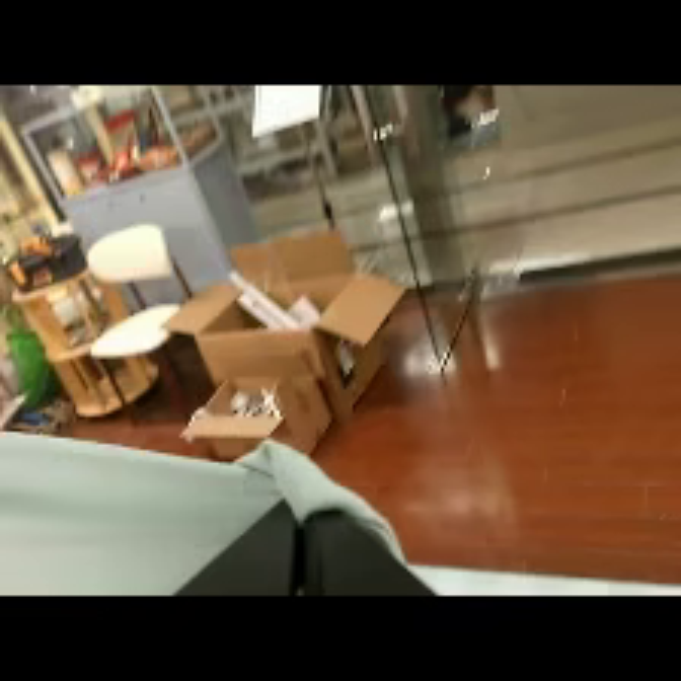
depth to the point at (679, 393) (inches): 39.9
